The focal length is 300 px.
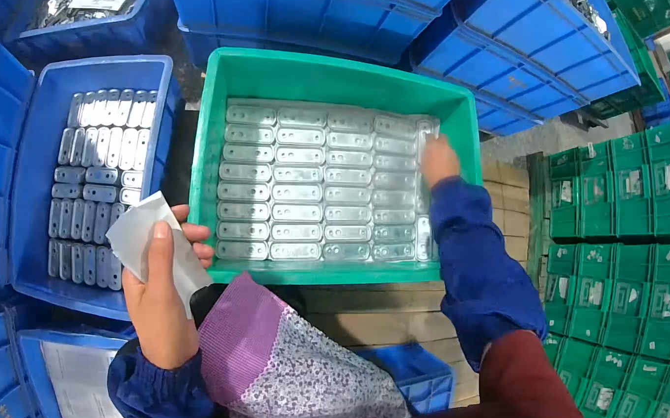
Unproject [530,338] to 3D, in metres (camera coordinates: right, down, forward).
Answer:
(0.206, 0.133, 0.245)

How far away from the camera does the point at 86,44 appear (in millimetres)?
531

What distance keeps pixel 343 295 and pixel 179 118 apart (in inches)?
24.20

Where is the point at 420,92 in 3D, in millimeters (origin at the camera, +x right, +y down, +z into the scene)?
(165, -222, 534)

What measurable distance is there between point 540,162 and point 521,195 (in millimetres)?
236

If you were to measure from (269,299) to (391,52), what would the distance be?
23.11 inches

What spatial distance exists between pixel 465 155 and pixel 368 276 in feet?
0.973

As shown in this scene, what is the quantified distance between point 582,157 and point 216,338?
1.241 m

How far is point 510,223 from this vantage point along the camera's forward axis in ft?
3.001

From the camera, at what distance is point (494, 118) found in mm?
785

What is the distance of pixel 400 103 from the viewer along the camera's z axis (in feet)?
1.950

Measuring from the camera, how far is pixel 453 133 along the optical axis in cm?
56.9

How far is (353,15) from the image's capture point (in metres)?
0.493

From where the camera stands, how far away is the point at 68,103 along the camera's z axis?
52.0 centimetres

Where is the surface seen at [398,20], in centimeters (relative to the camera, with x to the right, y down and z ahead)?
(12.7, -35.8, 48.6)

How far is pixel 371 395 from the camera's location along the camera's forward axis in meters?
0.336

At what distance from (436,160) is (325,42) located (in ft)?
1.178

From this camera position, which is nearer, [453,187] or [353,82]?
[453,187]

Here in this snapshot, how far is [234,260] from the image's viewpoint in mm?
518
